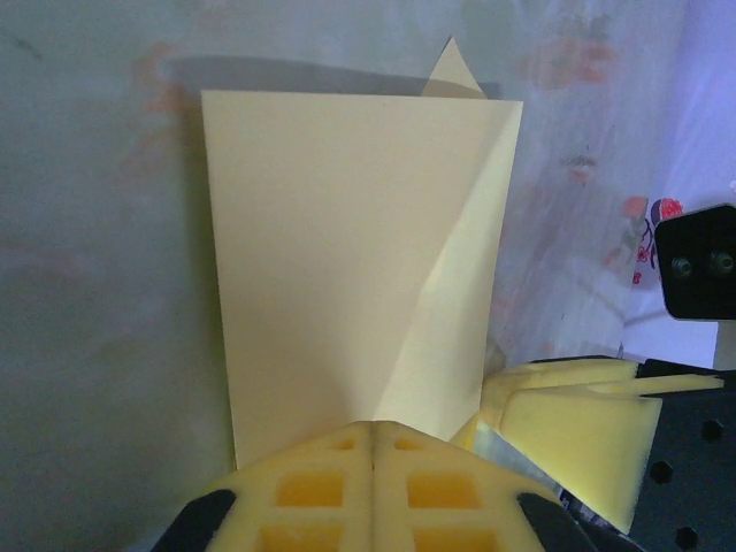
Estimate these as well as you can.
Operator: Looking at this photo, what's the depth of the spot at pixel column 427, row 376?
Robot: Maybe 0.123 metres.
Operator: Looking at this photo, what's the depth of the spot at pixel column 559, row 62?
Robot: Maybe 0.162 metres.
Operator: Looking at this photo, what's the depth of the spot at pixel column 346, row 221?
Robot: Maybe 0.083 metres.
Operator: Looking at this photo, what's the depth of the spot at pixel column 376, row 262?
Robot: Maybe 0.093 metres.
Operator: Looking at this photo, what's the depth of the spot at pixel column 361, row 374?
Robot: Maybe 0.097 metres.
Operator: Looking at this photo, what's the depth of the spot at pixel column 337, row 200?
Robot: Maybe 0.080 metres.
